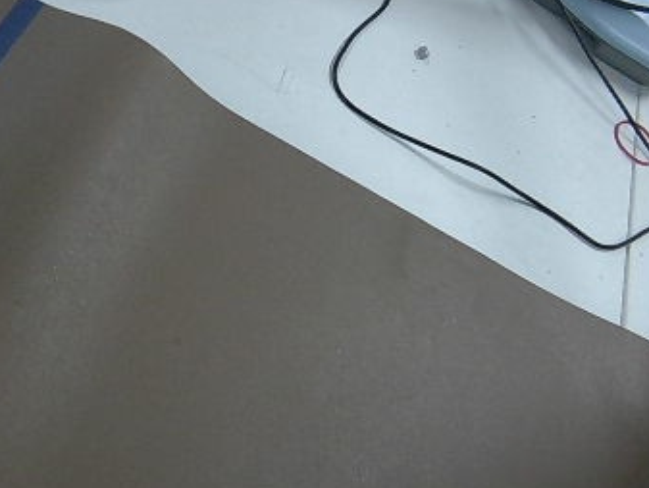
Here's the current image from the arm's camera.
Query: From the camera's point of view, is the spot at pixel (139, 141) or the spot at pixel (264, 66) farther away?
Result: the spot at pixel (264, 66)
Query: Which object has the greater depth, the spot at pixel (571, 209) or the spot at pixel (264, 166)?
Result: the spot at pixel (571, 209)
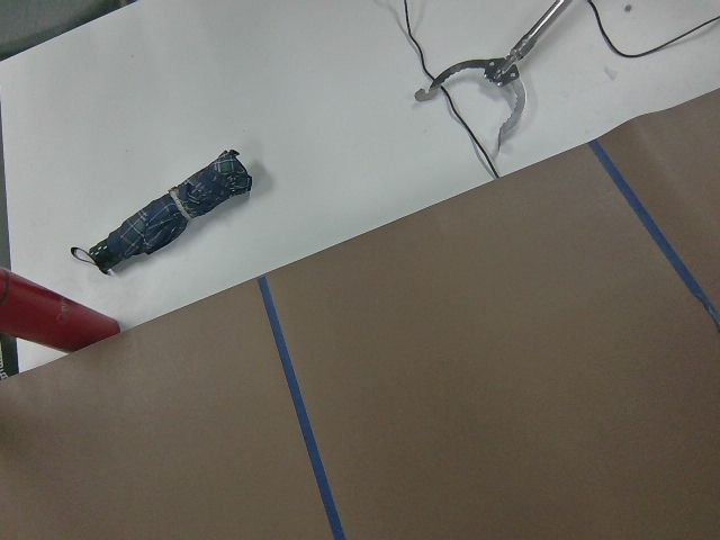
Query: From the camera's point of view, is the spot at pixel (431, 237) or the spot at pixel (367, 203) farther away?
Result: the spot at pixel (367, 203)
Query: Which object has the greater depth, the spot at pixel (570, 33) or the spot at pixel (44, 309)?
Result: the spot at pixel (570, 33)
